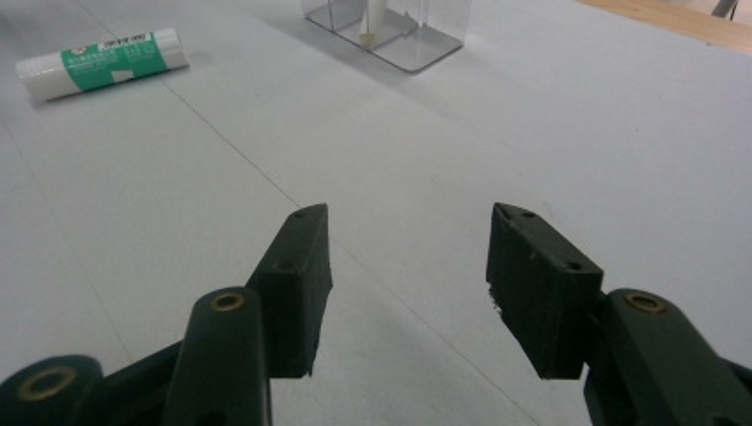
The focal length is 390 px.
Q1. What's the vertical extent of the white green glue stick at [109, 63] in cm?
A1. About 2.4 cm

